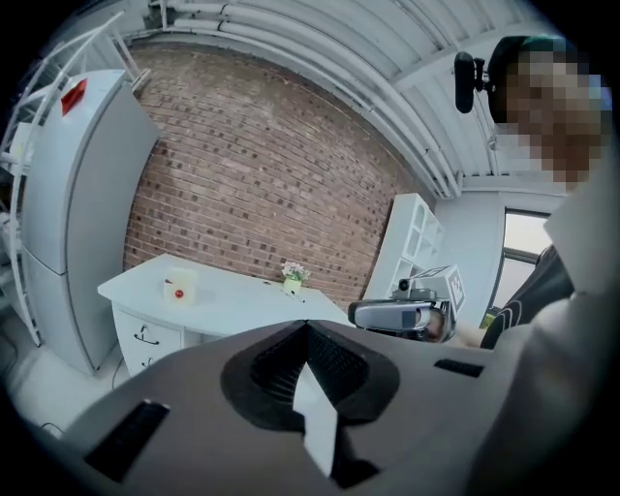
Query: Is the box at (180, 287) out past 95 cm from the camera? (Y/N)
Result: N.
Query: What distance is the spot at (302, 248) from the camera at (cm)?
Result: 114 cm.
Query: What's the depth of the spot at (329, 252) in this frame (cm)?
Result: 125 cm.
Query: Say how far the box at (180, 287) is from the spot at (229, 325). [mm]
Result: 217 mm.
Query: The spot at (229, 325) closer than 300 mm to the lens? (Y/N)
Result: N.
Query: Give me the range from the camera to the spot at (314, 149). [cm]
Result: 105 cm.
